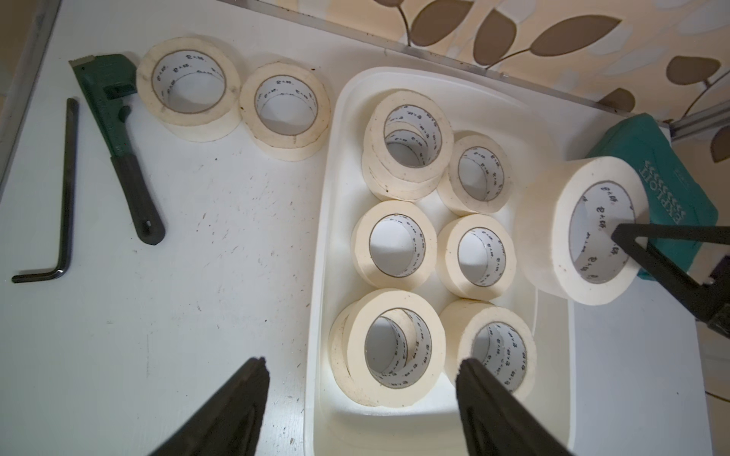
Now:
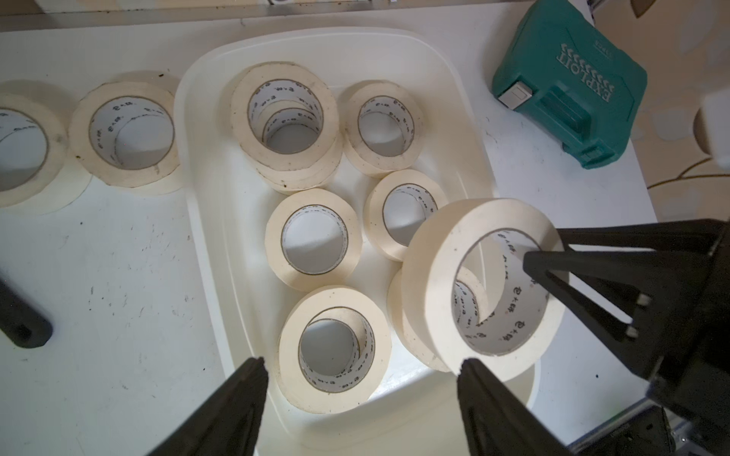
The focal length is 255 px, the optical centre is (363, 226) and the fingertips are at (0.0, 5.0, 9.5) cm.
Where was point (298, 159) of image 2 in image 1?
[412, 173]
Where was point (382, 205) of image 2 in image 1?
[460, 238]
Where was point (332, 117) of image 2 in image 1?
[447, 150]
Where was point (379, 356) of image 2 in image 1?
[431, 369]
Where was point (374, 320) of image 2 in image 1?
[436, 334]
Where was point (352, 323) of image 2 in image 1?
[407, 332]
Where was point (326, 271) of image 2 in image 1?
[397, 276]
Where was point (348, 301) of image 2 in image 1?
[419, 309]
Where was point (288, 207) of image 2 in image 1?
[384, 209]
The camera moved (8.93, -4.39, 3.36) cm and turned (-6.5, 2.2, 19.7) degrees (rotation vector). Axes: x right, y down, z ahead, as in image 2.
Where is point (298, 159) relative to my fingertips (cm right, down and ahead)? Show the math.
Same point in image 1: (412, 173)
Lens distortion: small
Corrected for the turn = (412, 173) rotated by (6.5, -2.2, -19.7) degrees = (377, 131)
Disparity in x = 377 - 298 = 79 px
Pixels from centre = 377 - 363 = 14 px
Depth = (focal length * move right - pixels from centre * move ahead) / disparity = (255 * 8.93 - 14 * 3.36) / 79 = (2277.15 - 47.04) / 79 = 2230.11 / 79 = 28.2 cm
Right of the camera ≈ -7.2 cm
Down from the camera ≈ -6.9 cm
Offset = (right, down, depth) - fingertips = (-7.2, -6.9, 28.2) - (0.0, 5.0, 9.5) = (-7.2, -11.9, 18.7) cm
Would the fingertips close on that exact spot? no
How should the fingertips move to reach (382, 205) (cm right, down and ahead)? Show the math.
Same point in image 1: (460, 238)
Lens distortion: small
Corrected for the turn = (460, 238) rotated by (6.5, -2.2, -19.7) degrees = (443, 178)
Disparity in x = 443 - 382 = 61 px
Pixels from centre = 443 - 363 = 80 px
Depth = (focal length * move right - pixels from centre * move ahead) / disparity = (255 * 8.93 - 80 * 3.36) / 61 = (2277.15 - 268.8) / 61 = 2008.35 / 61 = 32.9 cm
Right of the camera ≈ 2.5 cm
Down from the camera ≈ -2.5 cm
Offset = (right, down, depth) - fingertips = (2.5, -2.5, 32.9) - (0.0, 5.0, 9.5) = (2.5, -7.5, 23.4) cm
Would the fingertips close on that exact spot? no
